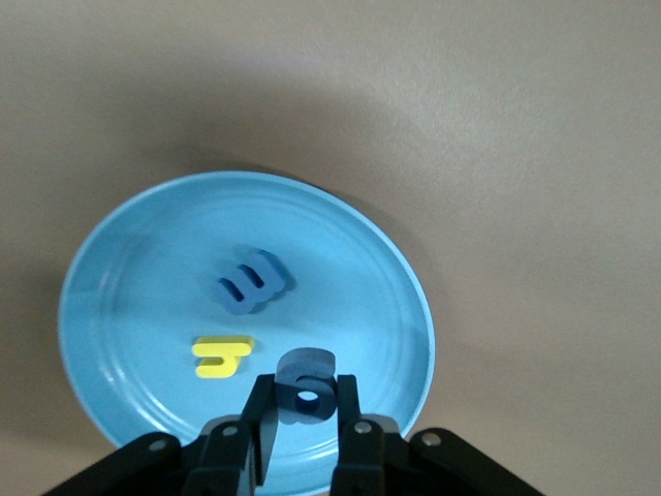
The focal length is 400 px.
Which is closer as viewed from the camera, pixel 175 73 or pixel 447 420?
pixel 175 73

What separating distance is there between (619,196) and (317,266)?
0.16m

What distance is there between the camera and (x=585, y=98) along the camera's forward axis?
192 millimetres

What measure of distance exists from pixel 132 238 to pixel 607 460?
0.32 meters

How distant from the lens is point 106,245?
197mm

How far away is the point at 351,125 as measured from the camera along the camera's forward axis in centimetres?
19.7

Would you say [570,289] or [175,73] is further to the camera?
[570,289]

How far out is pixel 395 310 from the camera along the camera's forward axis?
0.707 ft

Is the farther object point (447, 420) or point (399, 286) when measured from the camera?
point (447, 420)

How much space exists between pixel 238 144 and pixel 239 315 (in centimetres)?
9.3

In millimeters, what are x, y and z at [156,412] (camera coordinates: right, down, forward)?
(-106, 98, 238)

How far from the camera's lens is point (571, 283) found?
0.724ft

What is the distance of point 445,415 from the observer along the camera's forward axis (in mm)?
248

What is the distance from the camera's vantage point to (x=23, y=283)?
0.737ft

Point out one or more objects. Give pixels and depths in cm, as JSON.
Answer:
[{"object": "yellow letter", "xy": [222, 358], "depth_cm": 23.0}, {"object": "dark blue letter", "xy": [308, 389], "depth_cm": 14.3}]

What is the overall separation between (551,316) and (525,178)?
0.271 ft

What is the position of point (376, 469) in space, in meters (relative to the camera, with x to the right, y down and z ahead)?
(0.010, 0.051, 0.092)

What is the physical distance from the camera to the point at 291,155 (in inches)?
7.93
